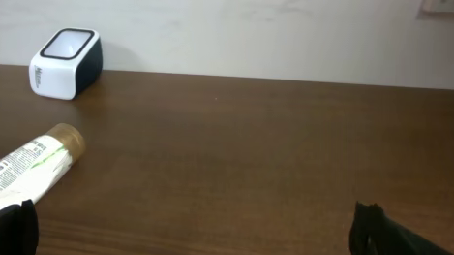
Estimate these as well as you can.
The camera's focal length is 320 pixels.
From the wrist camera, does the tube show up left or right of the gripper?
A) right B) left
B

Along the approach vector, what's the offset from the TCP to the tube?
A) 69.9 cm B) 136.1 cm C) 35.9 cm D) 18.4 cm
D

